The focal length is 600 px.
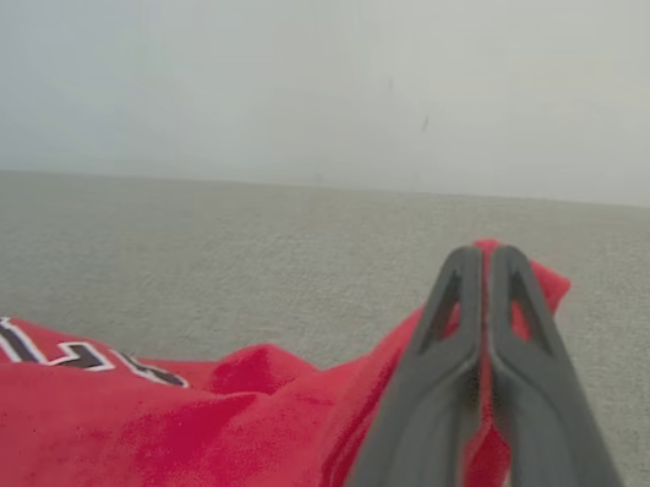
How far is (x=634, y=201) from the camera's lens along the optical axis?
0.513 metres

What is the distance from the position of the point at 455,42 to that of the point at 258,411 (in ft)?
1.324

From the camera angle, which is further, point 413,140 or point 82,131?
point 82,131

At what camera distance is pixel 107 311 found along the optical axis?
349 millimetres

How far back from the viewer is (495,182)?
1.844 ft

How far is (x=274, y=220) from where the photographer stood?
0.417 m

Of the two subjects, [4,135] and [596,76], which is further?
[4,135]

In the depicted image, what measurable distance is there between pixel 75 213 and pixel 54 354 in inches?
8.94

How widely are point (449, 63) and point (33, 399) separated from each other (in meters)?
0.414

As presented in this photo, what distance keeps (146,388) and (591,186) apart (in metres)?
0.439

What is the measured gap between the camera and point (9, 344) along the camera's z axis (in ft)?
0.844

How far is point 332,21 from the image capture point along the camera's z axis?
0.543 meters

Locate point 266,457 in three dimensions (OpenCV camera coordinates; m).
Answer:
(-0.016, 0.062, 0.191)

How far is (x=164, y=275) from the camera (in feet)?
1.224

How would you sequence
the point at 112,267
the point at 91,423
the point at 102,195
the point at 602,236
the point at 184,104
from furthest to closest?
the point at 184,104, the point at 102,195, the point at 112,267, the point at 602,236, the point at 91,423

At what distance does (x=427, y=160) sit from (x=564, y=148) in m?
0.134

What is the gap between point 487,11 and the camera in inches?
19.03

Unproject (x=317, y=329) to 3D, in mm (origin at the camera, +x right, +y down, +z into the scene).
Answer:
(-2, 42, 310)

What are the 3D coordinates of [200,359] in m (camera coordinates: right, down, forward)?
(-0.054, 0.052, 0.306)

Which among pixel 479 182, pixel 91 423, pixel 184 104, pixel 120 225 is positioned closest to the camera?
pixel 91 423

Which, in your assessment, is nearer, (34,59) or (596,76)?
(596,76)

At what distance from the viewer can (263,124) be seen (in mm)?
626

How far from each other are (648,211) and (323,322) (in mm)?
234
